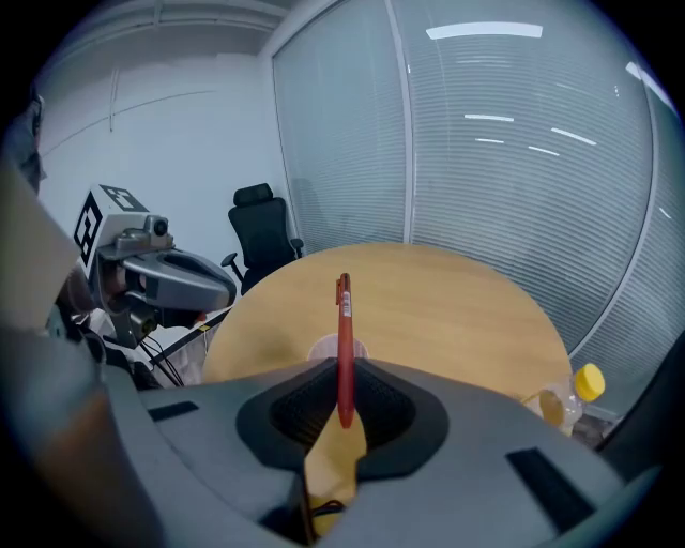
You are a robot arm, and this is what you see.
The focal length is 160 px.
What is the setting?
It is an office-like room with a white wall and glass partitions with blinds.
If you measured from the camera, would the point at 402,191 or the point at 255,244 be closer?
the point at 402,191
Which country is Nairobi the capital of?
Kenya
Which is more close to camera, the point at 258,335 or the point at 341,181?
the point at 258,335
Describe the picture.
A gripper holds a red pen in front of a round wooden table, with a black office chair, another robotic gripper and a yellow-capped bottle nearby.
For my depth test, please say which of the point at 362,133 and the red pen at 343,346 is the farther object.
the point at 362,133
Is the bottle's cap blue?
No, it's yellow.
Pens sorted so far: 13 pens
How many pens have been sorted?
13 pens
